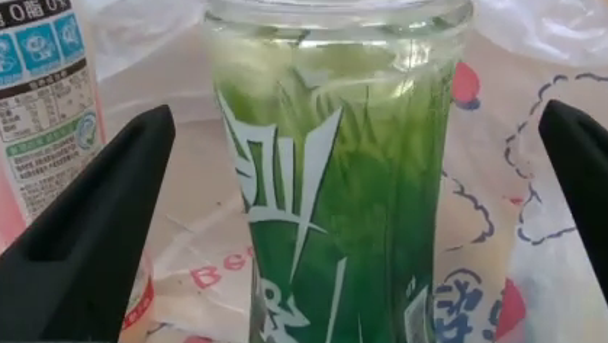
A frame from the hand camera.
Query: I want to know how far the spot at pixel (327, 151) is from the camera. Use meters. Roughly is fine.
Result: 0.11 meters
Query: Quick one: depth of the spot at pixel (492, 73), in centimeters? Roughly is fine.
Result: 22 centimeters
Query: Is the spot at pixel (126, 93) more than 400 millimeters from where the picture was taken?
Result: No
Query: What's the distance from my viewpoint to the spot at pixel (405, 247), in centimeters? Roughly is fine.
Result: 13 centimeters
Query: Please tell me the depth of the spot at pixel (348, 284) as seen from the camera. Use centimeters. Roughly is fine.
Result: 13 centimeters
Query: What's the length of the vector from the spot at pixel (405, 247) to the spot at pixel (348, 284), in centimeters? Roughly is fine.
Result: 2 centimeters
